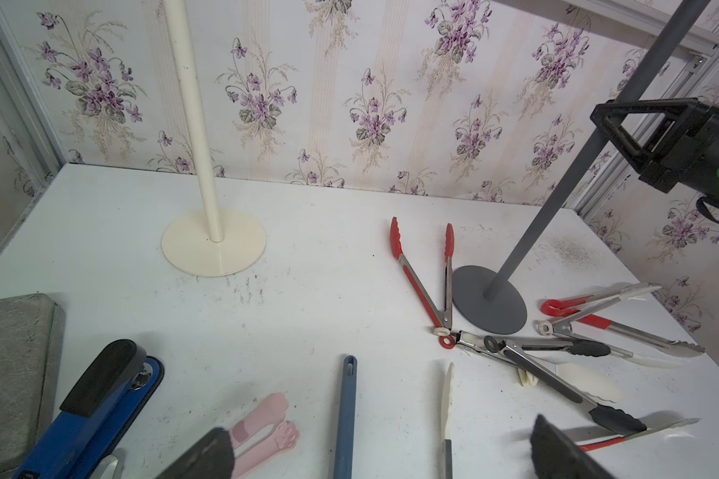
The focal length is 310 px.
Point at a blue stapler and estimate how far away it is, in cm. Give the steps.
Location: (111, 392)
Edges: (43, 436), (92, 471)
Size in the image = sqrt((92 - 43)^2 + (471 - 436)^2) = 60 px
Physical size ≈ 4.8 cm
Depth = focal length * physical size / size in the image = 310 * 4.8 / 60 = 24.8 cm
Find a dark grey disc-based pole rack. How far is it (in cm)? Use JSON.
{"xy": [486, 297], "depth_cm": 51.7}
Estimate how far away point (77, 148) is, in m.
0.490
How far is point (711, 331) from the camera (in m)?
0.651
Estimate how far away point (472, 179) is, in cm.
75.0
